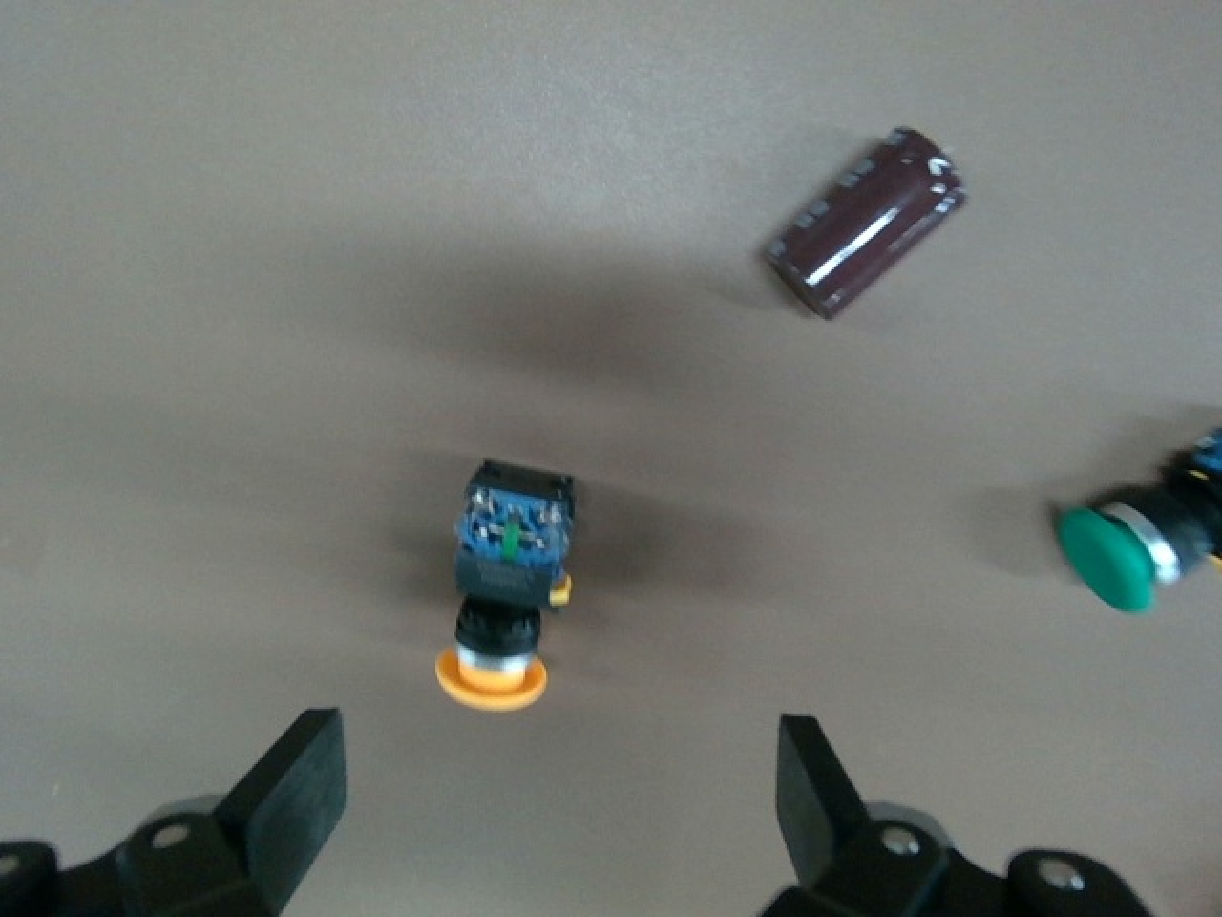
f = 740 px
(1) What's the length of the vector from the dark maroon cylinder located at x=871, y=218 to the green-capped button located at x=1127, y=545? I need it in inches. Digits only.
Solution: 5.4
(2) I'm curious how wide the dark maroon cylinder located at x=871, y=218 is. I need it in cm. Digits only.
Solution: 3.1
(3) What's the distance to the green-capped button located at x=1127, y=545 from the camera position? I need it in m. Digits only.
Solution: 0.238
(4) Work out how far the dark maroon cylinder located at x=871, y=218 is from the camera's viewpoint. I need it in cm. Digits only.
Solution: 20.8
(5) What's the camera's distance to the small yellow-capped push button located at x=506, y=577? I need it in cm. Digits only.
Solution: 24.0
